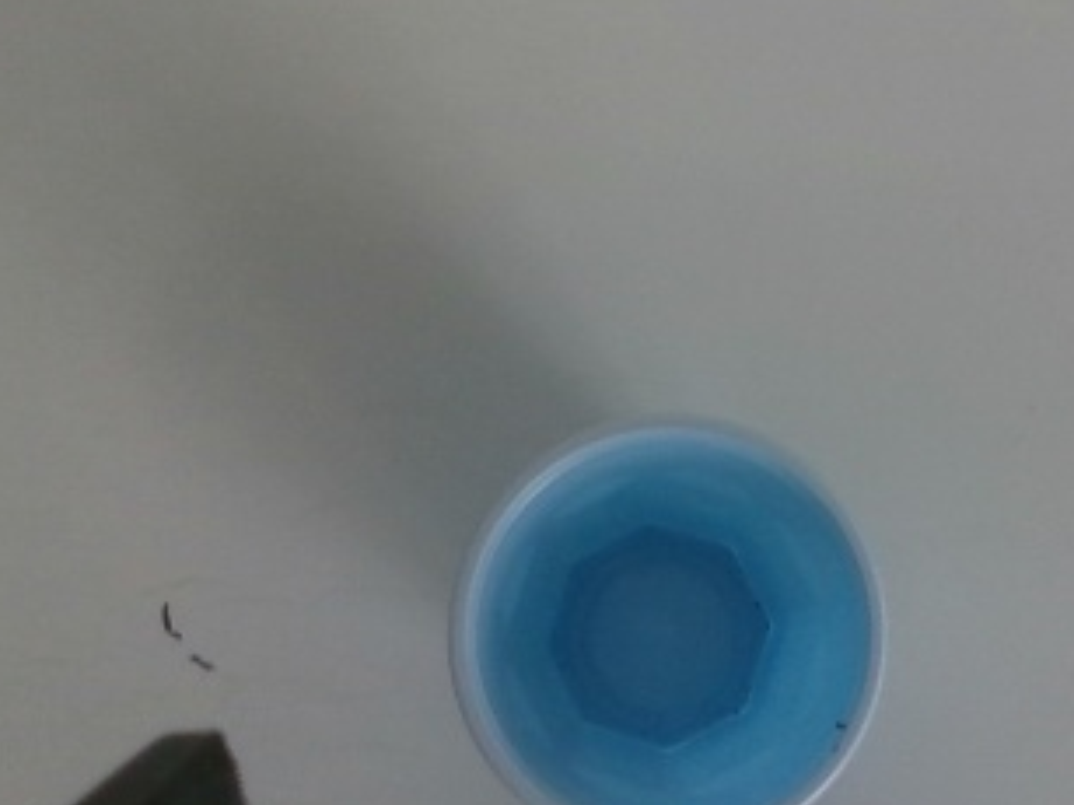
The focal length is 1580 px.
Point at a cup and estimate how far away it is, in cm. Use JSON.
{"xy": [666, 635], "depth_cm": 34.0}
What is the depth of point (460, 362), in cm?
34.6
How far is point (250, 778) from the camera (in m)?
0.328
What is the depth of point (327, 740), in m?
0.330
